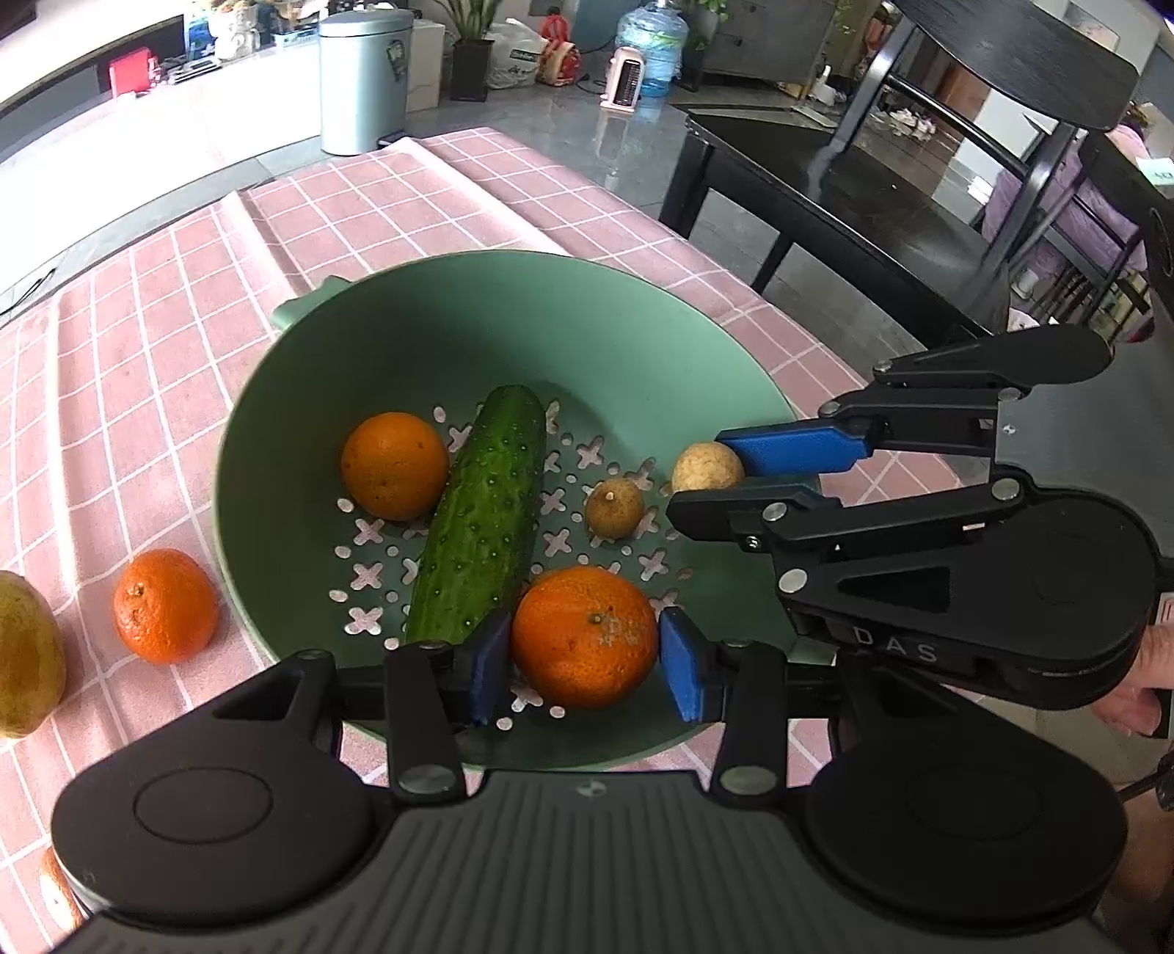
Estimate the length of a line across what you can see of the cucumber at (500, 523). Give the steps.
True size ≈ 3.8 cm
Edges: (438, 506), (535, 533)
Size in pixels = √((535 − 438)² + (533 − 506)²) = 101 px
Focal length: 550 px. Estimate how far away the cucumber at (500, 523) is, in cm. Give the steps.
Depth = focal length × true size ÷ size in pixels = 550 × 3.8 ÷ 101 = 20.7 cm
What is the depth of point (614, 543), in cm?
24.4
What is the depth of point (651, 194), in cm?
132.6
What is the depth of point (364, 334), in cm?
19.7
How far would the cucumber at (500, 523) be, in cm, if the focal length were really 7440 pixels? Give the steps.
Depth = focal length × true size ÷ size in pixels = 7440 × 3.8 ÷ 101 = 279.9 cm
